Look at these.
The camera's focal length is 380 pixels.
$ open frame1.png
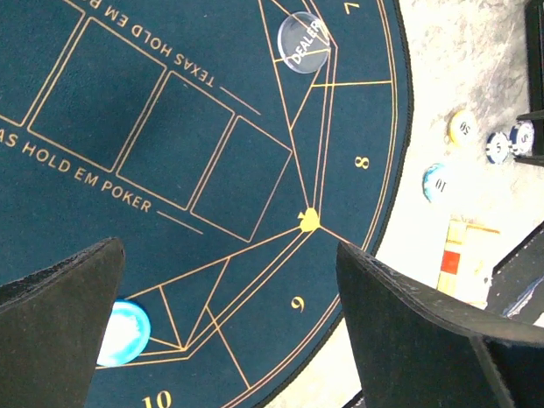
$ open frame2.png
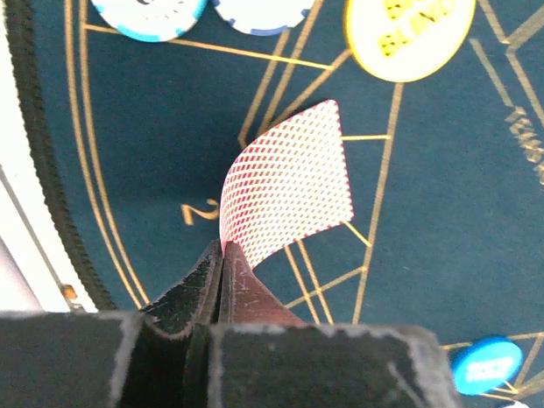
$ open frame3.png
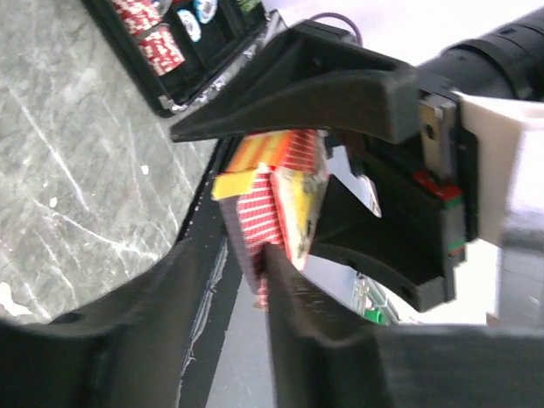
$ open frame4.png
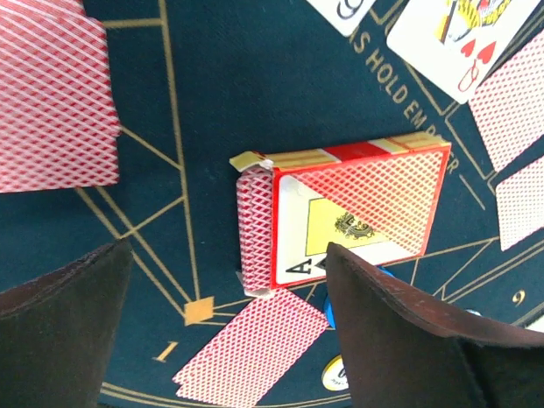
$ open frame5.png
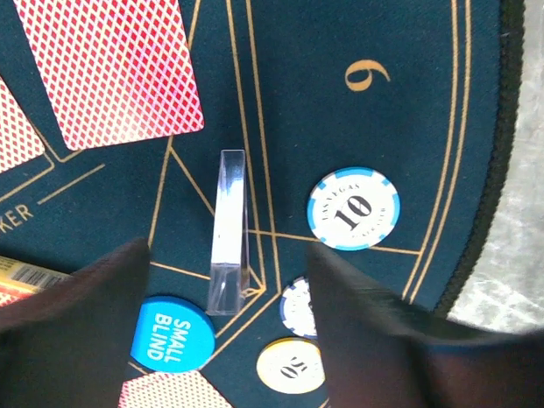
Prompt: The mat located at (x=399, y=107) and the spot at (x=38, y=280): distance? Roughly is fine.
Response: roughly 182 millimetres

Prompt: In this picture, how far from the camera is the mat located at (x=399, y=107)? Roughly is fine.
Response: The camera is 155 millimetres from the mat located at (x=399, y=107).

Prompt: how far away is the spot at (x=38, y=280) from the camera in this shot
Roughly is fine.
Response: I'd say 175 millimetres.

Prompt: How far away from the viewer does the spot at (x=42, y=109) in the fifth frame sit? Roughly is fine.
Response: The spot at (x=42, y=109) in the fifth frame sits about 154 millimetres away.

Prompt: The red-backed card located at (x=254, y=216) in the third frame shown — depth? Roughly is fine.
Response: 131 millimetres.

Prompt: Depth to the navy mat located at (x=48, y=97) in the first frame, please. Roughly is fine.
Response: Looks like 240 millimetres.

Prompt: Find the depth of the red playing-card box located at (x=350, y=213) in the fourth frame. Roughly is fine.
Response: That's 181 millimetres.

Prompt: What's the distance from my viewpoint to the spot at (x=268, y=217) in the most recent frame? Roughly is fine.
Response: Its depth is about 175 millimetres.

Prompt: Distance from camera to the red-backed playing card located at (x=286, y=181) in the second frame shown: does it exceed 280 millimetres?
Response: No.

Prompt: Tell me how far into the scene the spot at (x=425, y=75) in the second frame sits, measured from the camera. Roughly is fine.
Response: Approximately 167 millimetres.

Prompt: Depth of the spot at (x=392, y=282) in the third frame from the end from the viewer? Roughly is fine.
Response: Somewhere near 176 millimetres.

